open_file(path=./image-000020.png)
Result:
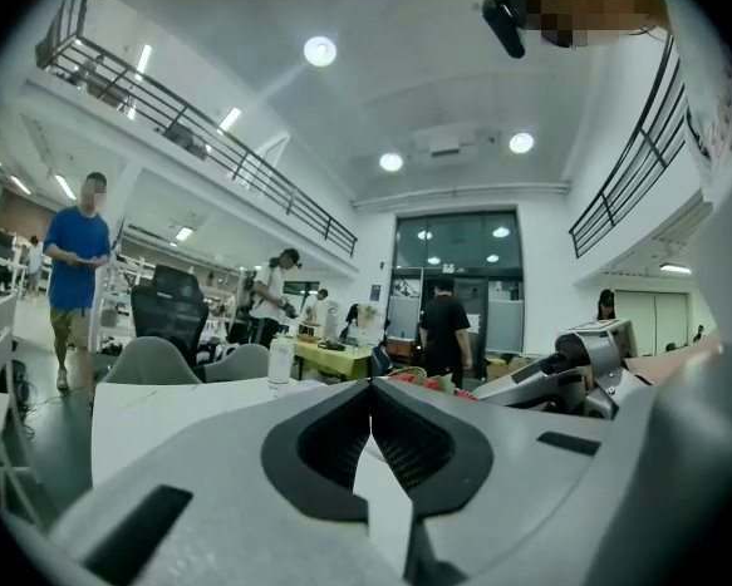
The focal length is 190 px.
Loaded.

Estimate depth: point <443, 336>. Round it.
1.9 m
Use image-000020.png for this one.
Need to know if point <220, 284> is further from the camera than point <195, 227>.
no
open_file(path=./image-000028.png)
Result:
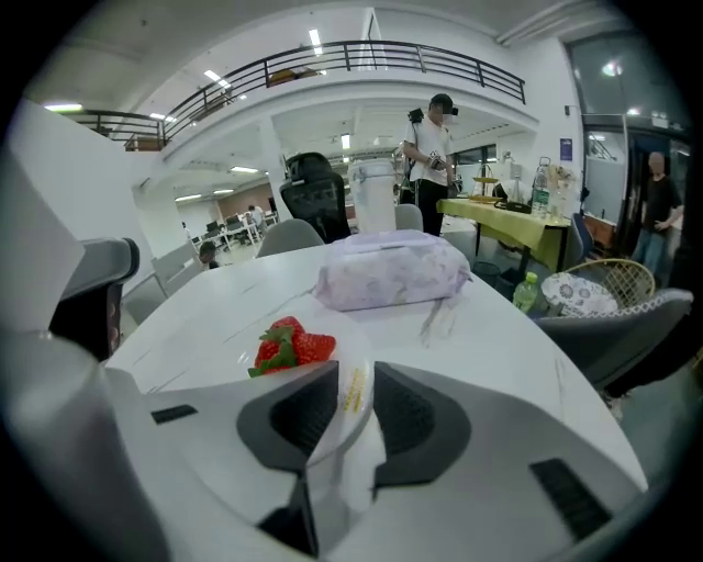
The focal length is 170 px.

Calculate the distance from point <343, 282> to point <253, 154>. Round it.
5.5 m
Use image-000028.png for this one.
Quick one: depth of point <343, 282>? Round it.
0.2 m
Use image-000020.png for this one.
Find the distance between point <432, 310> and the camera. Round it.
2.0 m
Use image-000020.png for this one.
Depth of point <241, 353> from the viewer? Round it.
1.1 m
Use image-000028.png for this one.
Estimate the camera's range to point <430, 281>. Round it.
0.2 m
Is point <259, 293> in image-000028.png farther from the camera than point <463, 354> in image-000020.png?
no
